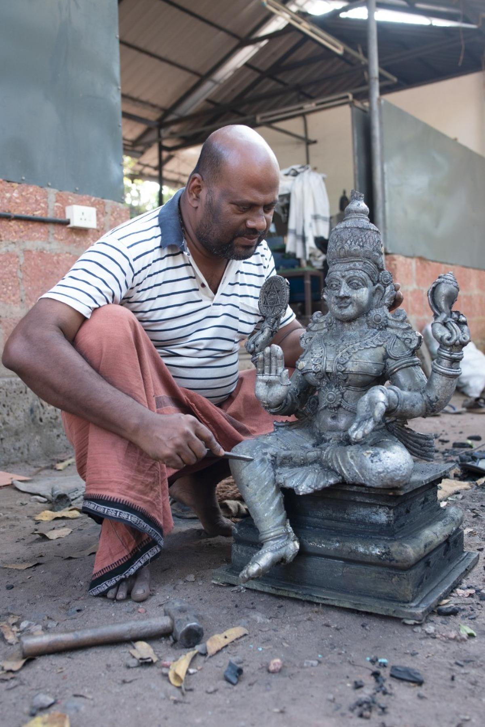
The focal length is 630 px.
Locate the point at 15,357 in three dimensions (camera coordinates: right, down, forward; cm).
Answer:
(-78, -2, 215)

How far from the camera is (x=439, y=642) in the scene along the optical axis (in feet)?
5.74

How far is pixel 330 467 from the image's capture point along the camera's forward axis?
6.62 feet

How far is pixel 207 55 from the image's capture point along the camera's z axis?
9375 mm

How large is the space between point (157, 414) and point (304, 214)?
21.1 ft

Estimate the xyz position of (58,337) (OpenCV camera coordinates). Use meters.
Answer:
(-0.63, -0.09, 2.14)

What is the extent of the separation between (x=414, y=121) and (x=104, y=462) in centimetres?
709

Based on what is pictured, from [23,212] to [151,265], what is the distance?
1967 mm

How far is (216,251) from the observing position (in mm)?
2598

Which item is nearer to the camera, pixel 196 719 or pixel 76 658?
pixel 196 719

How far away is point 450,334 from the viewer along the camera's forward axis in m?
1.91

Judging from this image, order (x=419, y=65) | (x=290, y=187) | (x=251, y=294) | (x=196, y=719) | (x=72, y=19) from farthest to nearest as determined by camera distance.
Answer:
1. (x=419, y=65)
2. (x=290, y=187)
3. (x=72, y=19)
4. (x=251, y=294)
5. (x=196, y=719)

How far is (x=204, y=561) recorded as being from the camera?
2432mm

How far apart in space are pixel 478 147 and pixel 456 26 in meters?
1.96

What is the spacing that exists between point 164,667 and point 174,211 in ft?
5.81

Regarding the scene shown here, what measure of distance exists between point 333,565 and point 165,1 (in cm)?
776

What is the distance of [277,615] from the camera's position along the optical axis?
195 cm

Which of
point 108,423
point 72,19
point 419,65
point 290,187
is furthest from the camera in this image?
point 419,65

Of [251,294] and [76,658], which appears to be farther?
[251,294]

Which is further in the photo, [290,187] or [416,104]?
[416,104]

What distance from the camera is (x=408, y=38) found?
9.43 metres

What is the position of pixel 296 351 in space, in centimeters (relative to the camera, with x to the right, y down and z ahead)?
(24, -5, 283)

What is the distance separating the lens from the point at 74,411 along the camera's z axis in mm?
2100
